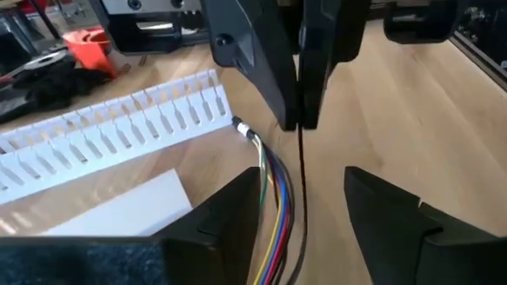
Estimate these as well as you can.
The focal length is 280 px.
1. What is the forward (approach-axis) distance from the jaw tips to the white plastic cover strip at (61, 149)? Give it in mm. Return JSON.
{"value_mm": 140}
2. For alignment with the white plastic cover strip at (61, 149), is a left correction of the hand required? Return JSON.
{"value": true}
